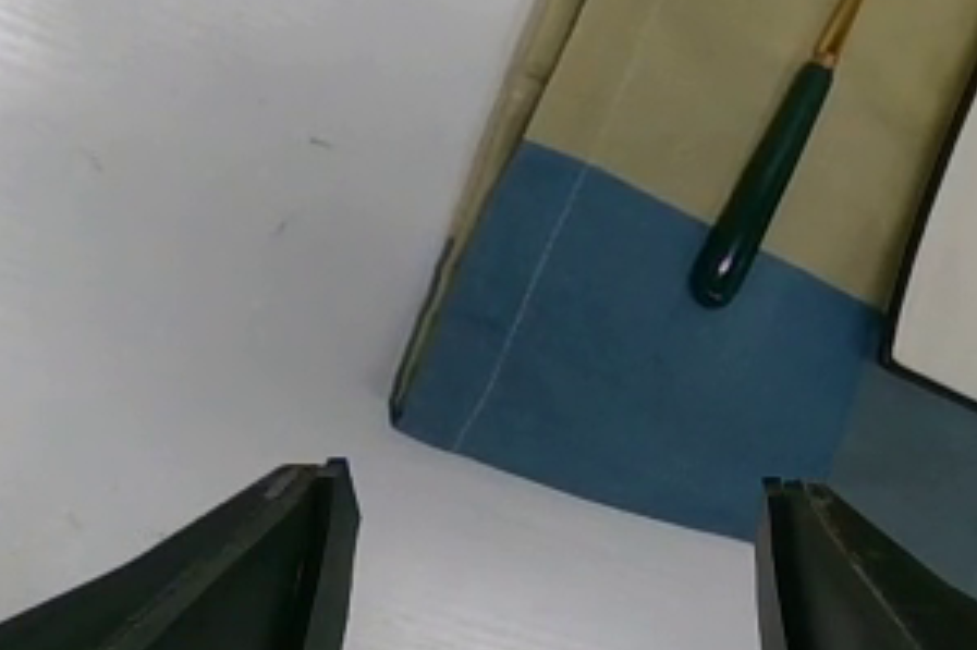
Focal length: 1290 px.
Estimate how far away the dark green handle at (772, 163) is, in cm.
40.5
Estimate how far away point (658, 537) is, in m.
0.435
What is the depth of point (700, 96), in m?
0.393
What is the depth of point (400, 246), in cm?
37.8
